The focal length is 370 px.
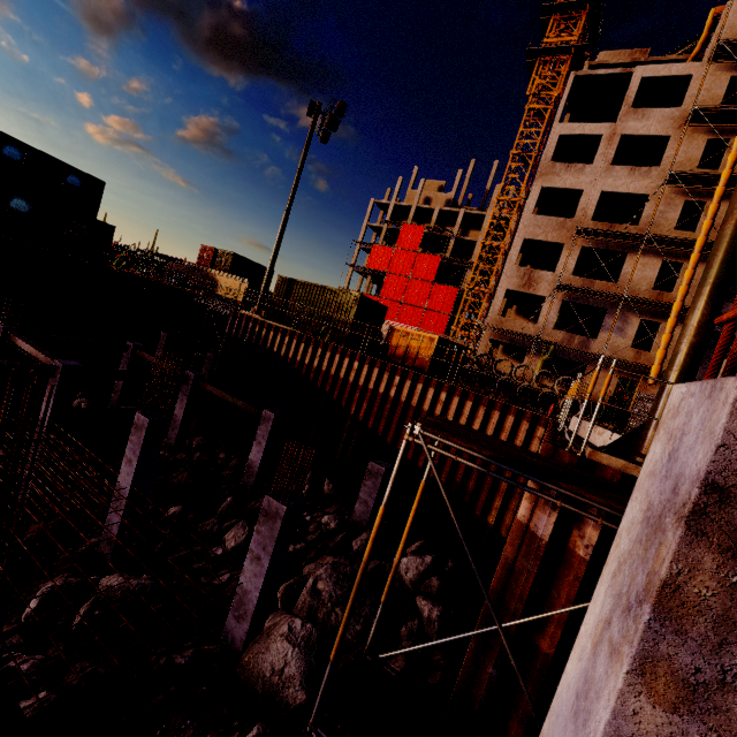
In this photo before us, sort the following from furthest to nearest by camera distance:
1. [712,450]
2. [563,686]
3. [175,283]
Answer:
[175,283] → [563,686] → [712,450]

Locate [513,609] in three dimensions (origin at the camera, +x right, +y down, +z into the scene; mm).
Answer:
(2004, 3345, 5109)

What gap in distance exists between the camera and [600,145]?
26.3m

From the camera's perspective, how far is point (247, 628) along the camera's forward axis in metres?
7.87

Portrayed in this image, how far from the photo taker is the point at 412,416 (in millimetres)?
14398

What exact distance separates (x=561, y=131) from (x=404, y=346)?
2353 cm

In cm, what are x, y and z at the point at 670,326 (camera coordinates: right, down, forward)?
(1755, -244, 2139)

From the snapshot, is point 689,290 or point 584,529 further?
point 689,290

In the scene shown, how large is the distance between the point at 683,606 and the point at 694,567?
11 centimetres

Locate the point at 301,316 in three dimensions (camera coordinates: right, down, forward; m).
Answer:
(-3.22, -2.51, 17.62)

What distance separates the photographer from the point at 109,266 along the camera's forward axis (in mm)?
25672

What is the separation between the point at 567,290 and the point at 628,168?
902cm

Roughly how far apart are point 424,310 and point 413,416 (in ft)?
138

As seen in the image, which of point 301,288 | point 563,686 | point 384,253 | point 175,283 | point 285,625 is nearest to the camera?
point 563,686

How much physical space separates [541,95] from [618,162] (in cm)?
1586

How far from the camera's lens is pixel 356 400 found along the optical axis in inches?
612

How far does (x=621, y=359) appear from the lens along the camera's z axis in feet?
81.0

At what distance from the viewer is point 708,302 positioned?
498 cm

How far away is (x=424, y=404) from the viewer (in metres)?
14.3

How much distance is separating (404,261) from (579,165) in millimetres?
31476

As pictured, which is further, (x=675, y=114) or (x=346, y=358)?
(x=675, y=114)

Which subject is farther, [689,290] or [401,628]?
[689,290]

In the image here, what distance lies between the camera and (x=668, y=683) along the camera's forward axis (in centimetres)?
96
